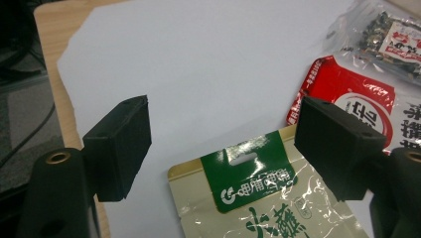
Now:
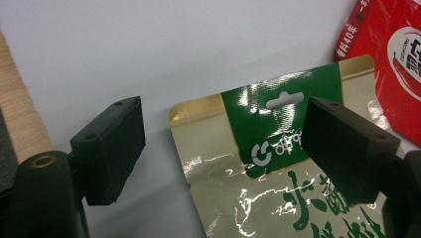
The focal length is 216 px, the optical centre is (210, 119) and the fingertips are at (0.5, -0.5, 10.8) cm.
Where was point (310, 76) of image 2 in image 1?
[261, 140]
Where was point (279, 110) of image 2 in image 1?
[240, 165]
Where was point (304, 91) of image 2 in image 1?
[257, 151]
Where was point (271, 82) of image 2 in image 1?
[234, 147]
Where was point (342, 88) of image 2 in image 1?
[284, 147]
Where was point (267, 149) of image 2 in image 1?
[232, 192]
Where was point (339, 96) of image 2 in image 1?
[283, 152]
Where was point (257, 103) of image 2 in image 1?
[224, 162]
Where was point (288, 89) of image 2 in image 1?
[245, 151]
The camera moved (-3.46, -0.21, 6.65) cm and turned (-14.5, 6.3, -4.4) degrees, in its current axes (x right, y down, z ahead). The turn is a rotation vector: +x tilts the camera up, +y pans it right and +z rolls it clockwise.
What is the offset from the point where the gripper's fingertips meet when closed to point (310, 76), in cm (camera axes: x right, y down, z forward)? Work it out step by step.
Match in image 1: (261, 140)
Lens distortion: small
Without the rotation = (261, 140) rotated by (14.5, -6.3, 4.4) degrees = (237, 88)
Shift in x = 237 - 310 = -73 px
Pixels from centre = 237 - 210 = 27 px
Depth = (focal length * move right - pixels from centre * move ahead) / shift = (216 * (-3.46) - 27 * 6.65) / (-73) = (-747.36 - 179.55) / (-73) = -926.91 / (-73) = 12.7 cm
Right of the camera = (x - centre x) * depth / focal length = (310 - 210) * 12.7 / 216 = 5.9 cm
Down from the camera = (y - centre y) * depth / focal length = (76 - 119) * 12.7 / 216 = -2.5 cm
From the fingertips = (right, down, depth) - fingertips = (5.9, -2.5, 12.7) - (0.5, -0.5, 10.8) = (5.4, -2.0, 1.9) cm
Between the fingers? no
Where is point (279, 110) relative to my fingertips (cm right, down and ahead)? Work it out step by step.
Match in image 1: (240, 165)
Lens distortion: small
Without the rotation = (240, 165) rotated by (14.5, -6.3, 4.4) degrees = (214, 111)
Shift in x = 214 - 279 = -65 px
Pixels from centre = 214 - 210 = 4 px
Depth = (focal length * move right - pixels from centre * move ahead) / shift = (216 * (-3.46) - 4 * 6.65) / (-65) = (-747.36 - 26.6) / (-65) = -773.96 / (-65) = 11.9 cm
Right of the camera = (x - centre x) * depth / focal length = (279 - 210) * 11.9 / 216 = 3.8 cm
Down from the camera = (y - centre y) * depth / focal length = (110 - 119) * 11.9 / 216 = -0.5 cm
From the fingertips = (right, down, depth) - fingertips = (3.8, -0.5, 11.9) - (0.5, -0.5, 10.8) = (3.3, 0.0, 1.1) cm
Between the fingers? maybe
